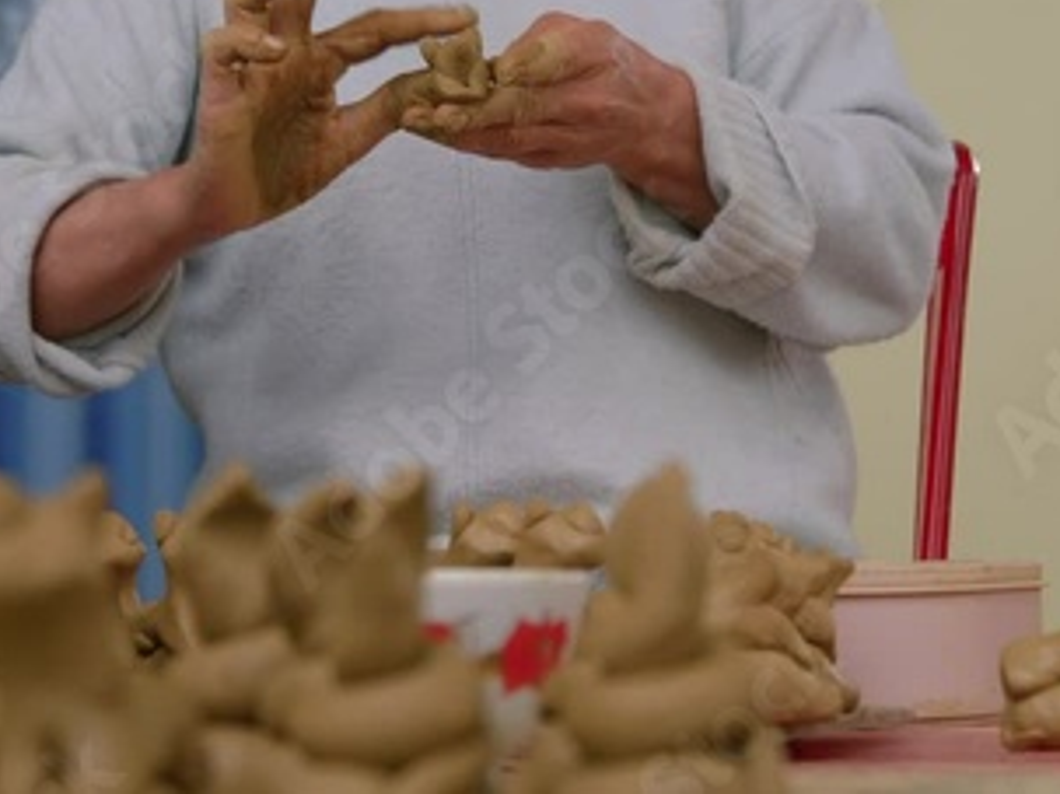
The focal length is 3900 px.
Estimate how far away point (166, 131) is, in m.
2.268
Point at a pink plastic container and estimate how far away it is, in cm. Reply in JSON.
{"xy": [935, 631], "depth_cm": 190.0}
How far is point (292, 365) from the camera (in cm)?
225.2
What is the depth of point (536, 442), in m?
2.205
